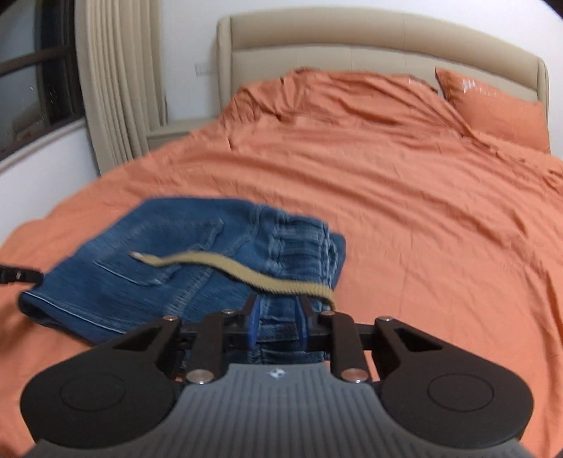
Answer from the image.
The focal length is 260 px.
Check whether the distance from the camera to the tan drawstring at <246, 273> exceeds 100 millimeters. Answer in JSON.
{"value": true}
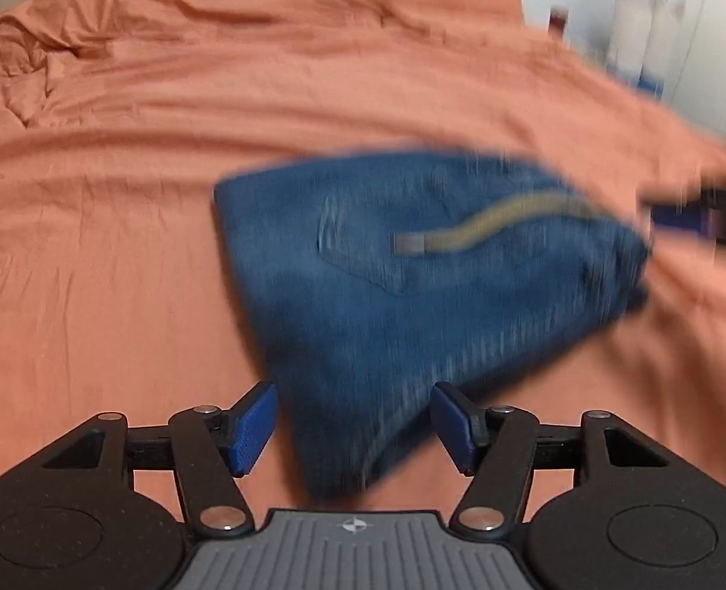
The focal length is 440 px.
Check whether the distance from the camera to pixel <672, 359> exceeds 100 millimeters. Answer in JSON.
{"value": true}
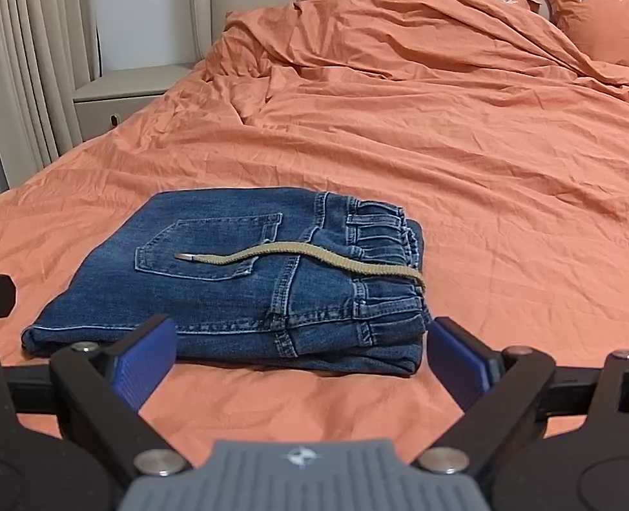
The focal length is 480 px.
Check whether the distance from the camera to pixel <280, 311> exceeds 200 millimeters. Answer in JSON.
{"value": true}
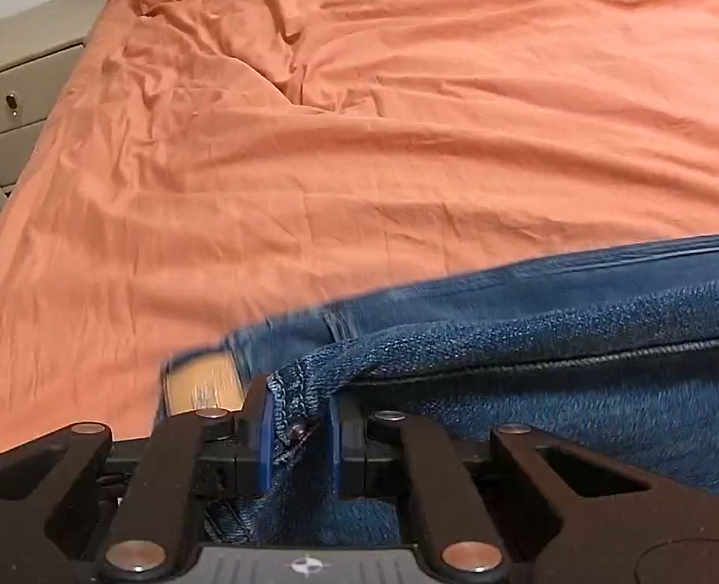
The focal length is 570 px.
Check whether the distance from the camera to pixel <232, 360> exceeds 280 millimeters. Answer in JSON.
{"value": true}
